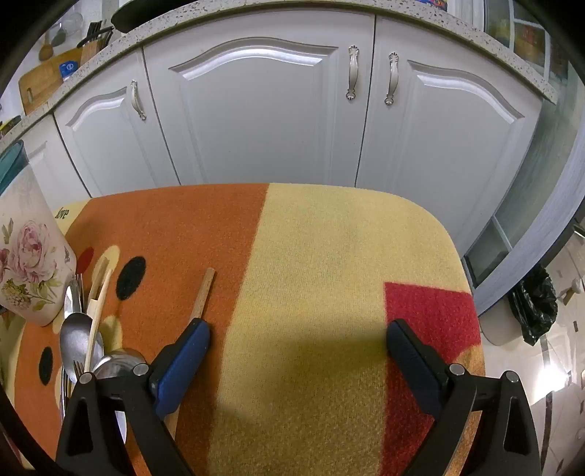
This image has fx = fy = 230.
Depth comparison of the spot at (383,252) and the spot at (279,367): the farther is the spot at (383,252).
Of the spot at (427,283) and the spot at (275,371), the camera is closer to the spot at (275,371).
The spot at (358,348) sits 0.11m from the camera.
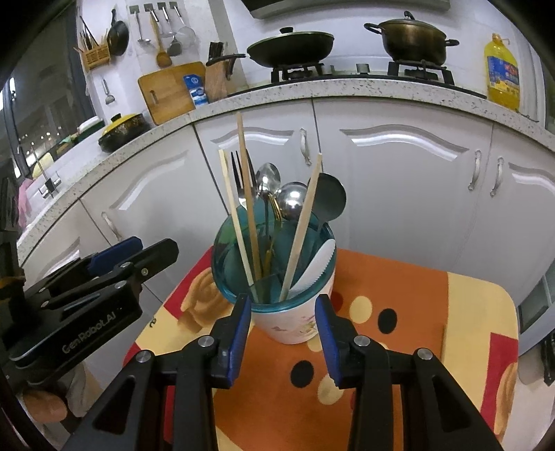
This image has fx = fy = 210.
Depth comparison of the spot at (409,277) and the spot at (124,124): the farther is the spot at (124,124).
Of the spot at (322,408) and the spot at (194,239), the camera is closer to the spot at (322,408).
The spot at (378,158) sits 0.45m from the camera.
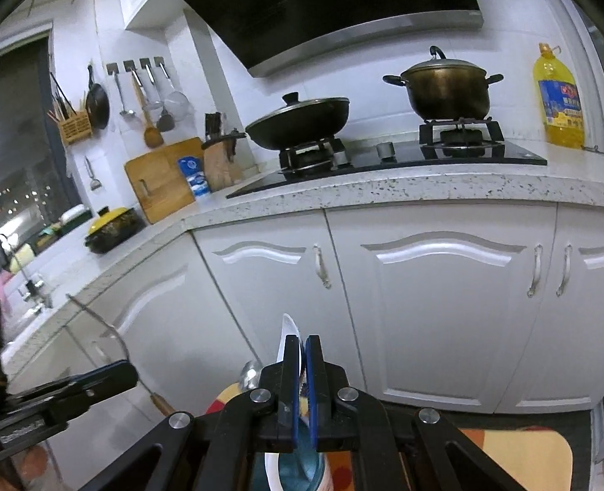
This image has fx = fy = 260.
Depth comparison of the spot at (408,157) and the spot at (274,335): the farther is the spot at (274,335).
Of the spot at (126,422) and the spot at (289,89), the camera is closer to the spot at (126,422).
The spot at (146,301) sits 0.60m from the camera.
